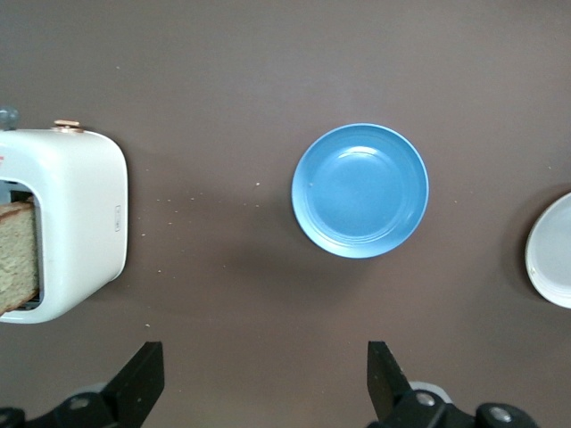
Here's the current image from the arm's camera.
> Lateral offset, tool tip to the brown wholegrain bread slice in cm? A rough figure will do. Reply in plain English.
The off-center distance of the brown wholegrain bread slice from the gripper centerline is 28 cm left.
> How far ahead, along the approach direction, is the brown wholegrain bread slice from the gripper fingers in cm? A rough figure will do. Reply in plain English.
Along where the gripper points, the separation between its tips and the brown wholegrain bread slice is 20 cm.
